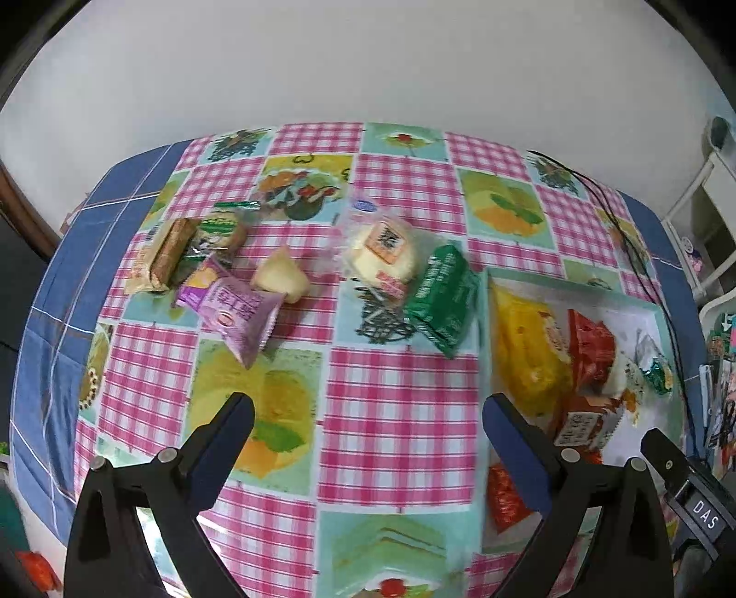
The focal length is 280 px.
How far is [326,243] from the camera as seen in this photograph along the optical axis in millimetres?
263

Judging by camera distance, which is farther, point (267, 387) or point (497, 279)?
point (497, 279)

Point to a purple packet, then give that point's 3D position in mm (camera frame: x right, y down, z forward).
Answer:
(239, 313), at (-94, -2, 195)

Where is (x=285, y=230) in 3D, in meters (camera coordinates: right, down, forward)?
(-0.082, -0.086, 0.269)

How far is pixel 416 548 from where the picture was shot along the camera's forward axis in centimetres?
15.5

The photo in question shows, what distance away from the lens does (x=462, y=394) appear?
20.8cm

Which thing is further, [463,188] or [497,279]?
[463,188]

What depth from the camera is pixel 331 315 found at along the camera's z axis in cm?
23.4

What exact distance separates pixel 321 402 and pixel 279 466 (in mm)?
60

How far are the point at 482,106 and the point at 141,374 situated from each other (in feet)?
1.79

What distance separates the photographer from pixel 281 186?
292 mm

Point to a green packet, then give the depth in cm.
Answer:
(444,299), 20.3 cm

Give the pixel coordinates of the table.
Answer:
(400, 414)

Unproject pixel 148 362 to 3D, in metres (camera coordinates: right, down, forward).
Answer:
(-0.208, 0.044, 0.208)

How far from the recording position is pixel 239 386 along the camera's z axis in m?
0.21

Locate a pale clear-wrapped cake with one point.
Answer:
(280, 278)

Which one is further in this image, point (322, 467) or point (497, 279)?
point (497, 279)

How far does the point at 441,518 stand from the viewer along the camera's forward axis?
0.17m

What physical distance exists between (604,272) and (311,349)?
1.188ft

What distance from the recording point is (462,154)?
12.89 inches

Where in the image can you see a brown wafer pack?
(168,253)

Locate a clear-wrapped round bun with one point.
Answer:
(384, 250)

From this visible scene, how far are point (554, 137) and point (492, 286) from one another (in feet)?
1.18
